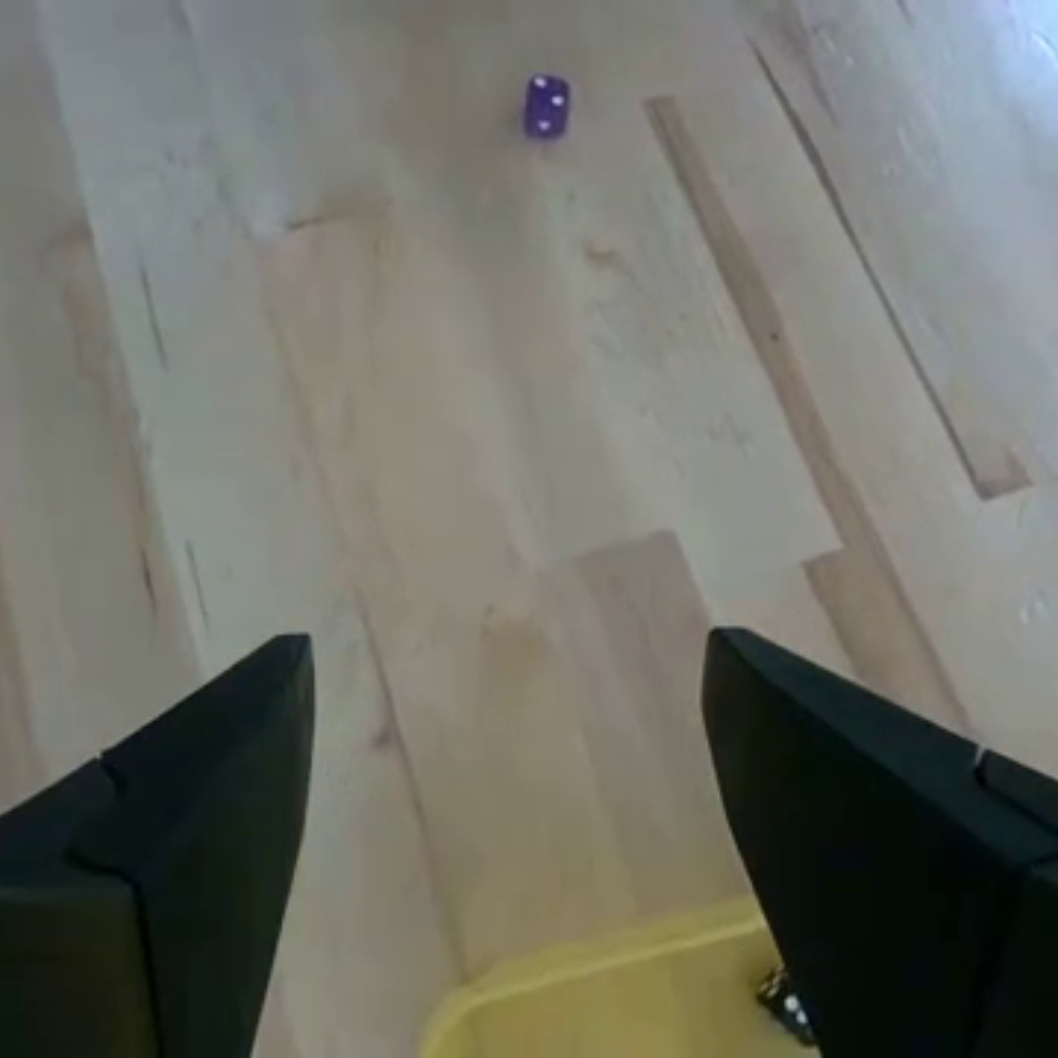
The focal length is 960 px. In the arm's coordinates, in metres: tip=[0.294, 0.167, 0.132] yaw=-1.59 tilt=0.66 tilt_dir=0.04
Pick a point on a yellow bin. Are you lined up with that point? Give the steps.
Yellow bin: pixel (639, 994)
Going straight down, the gripper lands at: (508, 758)
Gap right in the image ≈ 0.031 m
Gap up in the image ≈ -0.056 m
Image right, in the arm's axes = (cos(yaw), sin(yaw)) = (cos(-1.59), sin(-1.59)) = (-0.019, -1.000)
Image up, in the arm's axes = (-sin(yaw), cos(yaw)) = (1.000, -0.019)
Move = gap right × image right + gap up × image up = 0.031 × (-0.019, -1.000) + (-0.056) × (1.000, -0.019) = (-0.057, -0.030) m
Target = tip + move = (0.294, 0.167) + (-0.057, -0.030) = (0.237, 0.137) m
Length of the move = √((-0.057)² + (-0.030)²) = 0.064 m
Lined up (within 0.02 m)? 0.064 ≥ 0.02, so no
